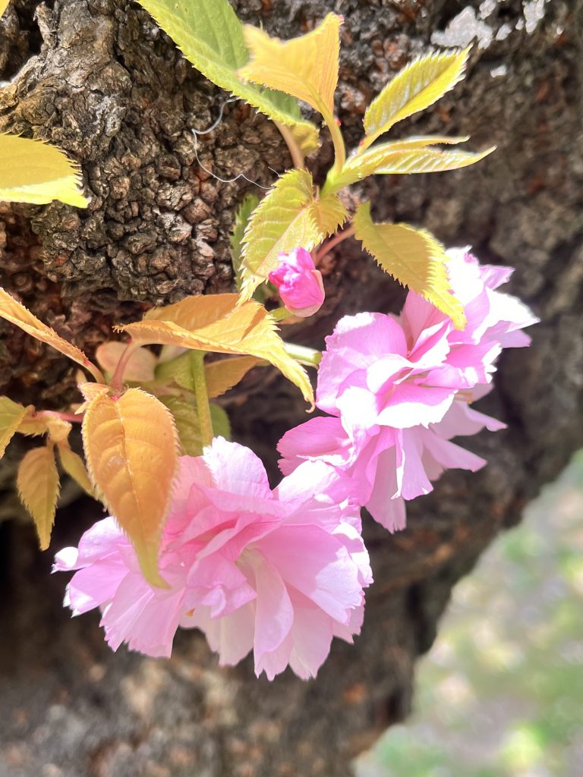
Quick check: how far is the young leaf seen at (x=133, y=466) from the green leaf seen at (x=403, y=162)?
6.9 cm
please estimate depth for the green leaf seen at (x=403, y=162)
16.5 cm
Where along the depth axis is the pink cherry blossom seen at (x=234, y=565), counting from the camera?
15.6 cm
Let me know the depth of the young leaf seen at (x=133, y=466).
14.6 cm
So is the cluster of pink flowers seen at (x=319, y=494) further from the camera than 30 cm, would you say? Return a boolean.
false
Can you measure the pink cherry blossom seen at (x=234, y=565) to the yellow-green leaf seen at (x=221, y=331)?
3.8 cm
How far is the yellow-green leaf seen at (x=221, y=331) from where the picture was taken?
15.8 cm
